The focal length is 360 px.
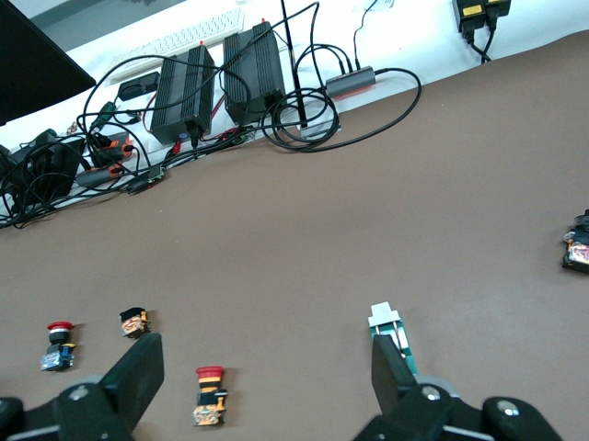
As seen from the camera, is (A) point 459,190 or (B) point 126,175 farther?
(B) point 126,175

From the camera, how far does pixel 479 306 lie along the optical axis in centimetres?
45.5

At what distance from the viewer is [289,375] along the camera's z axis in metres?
0.490

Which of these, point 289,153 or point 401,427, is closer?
point 401,427

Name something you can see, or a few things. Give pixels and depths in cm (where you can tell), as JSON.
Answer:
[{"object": "load switch", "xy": [391, 329]}, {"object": "red-capped push button", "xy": [210, 396], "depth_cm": 48.1}]

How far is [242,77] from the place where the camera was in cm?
74.4

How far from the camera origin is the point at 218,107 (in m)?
0.808

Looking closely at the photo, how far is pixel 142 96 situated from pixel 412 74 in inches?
27.00

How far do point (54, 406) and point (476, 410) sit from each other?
122mm

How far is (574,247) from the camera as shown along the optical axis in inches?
16.78

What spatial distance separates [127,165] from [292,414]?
636 millimetres

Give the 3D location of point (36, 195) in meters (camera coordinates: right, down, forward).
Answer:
(-0.600, -0.068, 0.813)

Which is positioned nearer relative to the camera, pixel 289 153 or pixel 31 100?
pixel 289 153

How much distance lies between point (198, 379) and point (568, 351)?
464 millimetres

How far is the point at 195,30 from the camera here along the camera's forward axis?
974 mm

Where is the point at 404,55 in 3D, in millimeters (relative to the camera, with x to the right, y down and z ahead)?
(216, -340, 712)

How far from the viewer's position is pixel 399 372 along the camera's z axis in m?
0.119

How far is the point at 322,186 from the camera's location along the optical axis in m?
0.618
